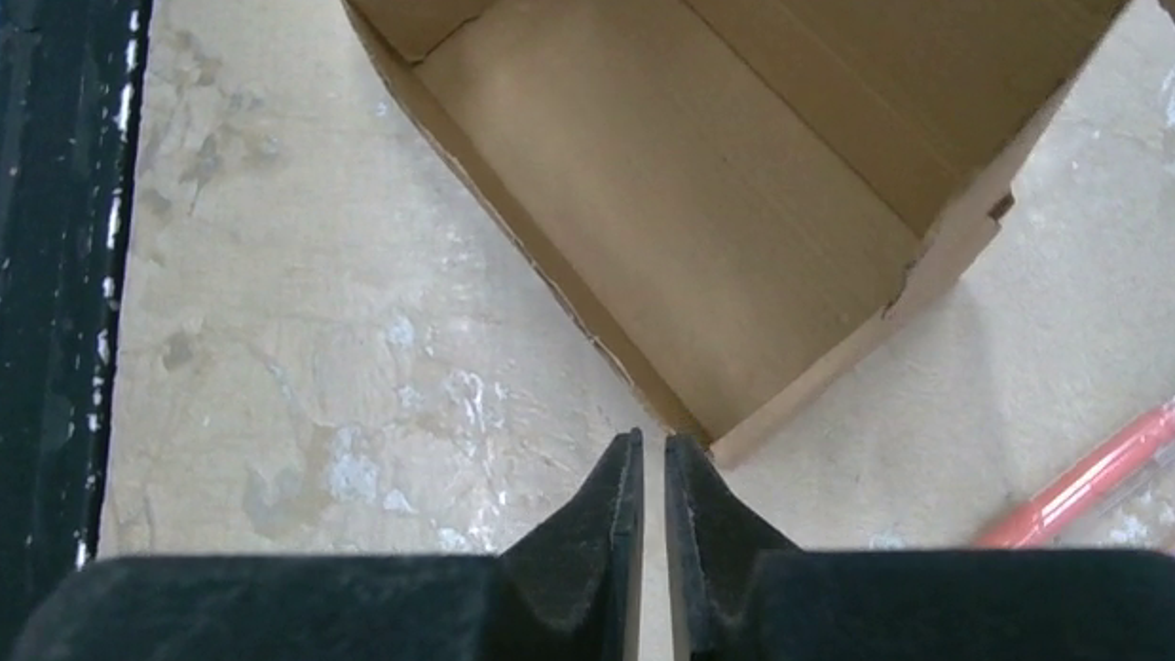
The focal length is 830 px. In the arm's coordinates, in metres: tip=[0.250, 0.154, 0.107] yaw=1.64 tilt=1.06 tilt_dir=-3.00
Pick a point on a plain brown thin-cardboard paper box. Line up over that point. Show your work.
Plain brown thin-cardboard paper box: pixel (731, 29)
Spot straight below the gripper: (701, 454)
Gap right in the picture ~ 0.012 m
Gap up in the picture ~ 0.132 m
Picture right, in the arm's axes = (cos(yaw), sin(yaw)) = (cos(1.64), sin(1.64)) = (-0.069, 0.998)
Picture up, in the arm's axes = (-sin(yaw), cos(yaw)) = (-0.998, -0.069)
Move = gap right * picture right + gap up * picture up = 0.012 * (-0.069, 0.998) + 0.132 * (-0.998, -0.069) = (-0.133, 0.003) m
Goal = tip + move = (0.250, 0.154) + (-0.133, 0.003) = (0.117, 0.157) m
Length of the move = sqrt((-0.133)**2 + 0.003**2) = 0.133 m
Lined up before the move (within 0.02 m)? 0.133 >= 0.02, so no
